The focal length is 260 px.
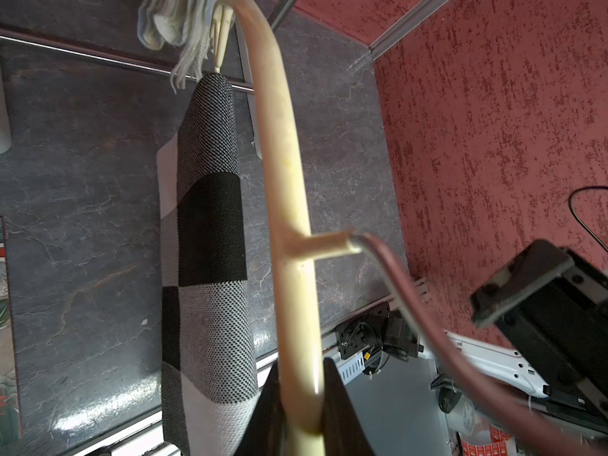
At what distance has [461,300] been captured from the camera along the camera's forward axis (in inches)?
29.70

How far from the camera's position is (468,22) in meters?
0.663

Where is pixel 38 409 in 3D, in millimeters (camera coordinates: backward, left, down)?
(-292, 304, 194)

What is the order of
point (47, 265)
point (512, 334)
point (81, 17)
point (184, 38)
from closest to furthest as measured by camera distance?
point (512, 334) → point (184, 38) → point (47, 265) → point (81, 17)

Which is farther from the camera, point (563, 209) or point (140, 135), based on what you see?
point (563, 209)

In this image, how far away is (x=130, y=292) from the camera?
1.170 feet

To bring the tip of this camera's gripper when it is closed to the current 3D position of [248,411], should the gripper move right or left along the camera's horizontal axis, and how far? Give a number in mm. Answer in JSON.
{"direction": "left", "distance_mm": 35}

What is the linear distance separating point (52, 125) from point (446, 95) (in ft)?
2.820

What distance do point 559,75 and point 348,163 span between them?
0.475m

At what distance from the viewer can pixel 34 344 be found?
11.62 inches

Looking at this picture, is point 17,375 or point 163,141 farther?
point 163,141

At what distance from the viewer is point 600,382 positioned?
16.0 cm

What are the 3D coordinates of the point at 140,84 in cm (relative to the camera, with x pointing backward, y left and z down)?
(-39.8, 25.6, -21.1)

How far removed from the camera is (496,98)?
0.636 m

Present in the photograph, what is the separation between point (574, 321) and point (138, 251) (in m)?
0.462

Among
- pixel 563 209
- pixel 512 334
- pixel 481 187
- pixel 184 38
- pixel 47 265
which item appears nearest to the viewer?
pixel 512 334

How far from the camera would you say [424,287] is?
823 mm

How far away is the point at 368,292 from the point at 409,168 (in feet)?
1.349

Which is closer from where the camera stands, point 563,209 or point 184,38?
point 184,38

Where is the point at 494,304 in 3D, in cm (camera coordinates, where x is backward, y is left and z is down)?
(-15.7, -11.6, 4.4)

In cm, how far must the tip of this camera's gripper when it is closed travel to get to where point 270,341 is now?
41.4

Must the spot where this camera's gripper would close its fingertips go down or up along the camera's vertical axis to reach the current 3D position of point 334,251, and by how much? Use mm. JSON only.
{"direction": "up", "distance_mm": 44}

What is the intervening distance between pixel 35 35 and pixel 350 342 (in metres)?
0.701

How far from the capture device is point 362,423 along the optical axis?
58.8cm

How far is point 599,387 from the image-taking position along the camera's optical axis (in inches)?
6.32

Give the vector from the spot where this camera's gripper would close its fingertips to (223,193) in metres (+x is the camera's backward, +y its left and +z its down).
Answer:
(-0.088, 0.058, -0.073)

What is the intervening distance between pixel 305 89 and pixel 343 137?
0.492 ft
